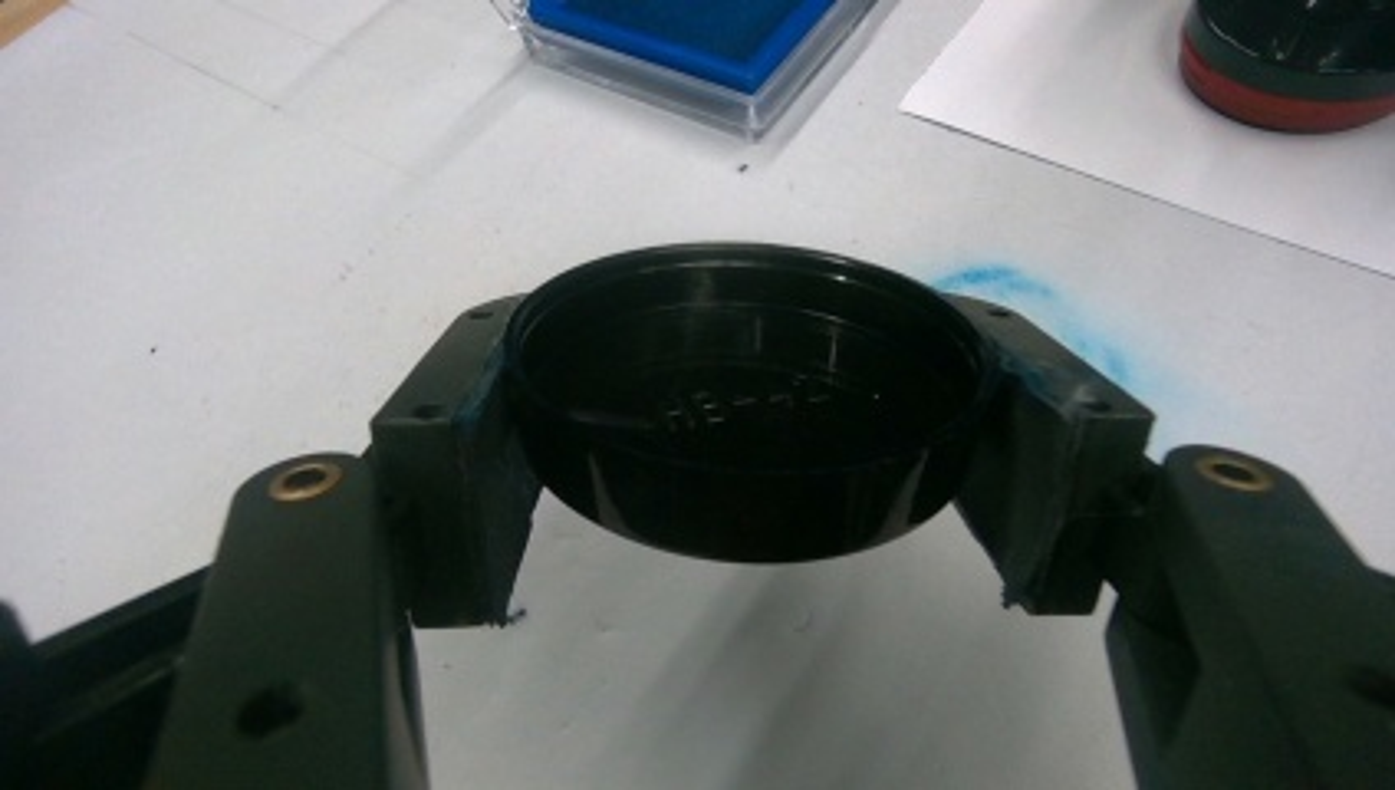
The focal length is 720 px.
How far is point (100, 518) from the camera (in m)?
0.17
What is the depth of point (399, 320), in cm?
18.3
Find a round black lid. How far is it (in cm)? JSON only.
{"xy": [748, 396], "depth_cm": 10.1}
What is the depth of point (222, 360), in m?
0.19
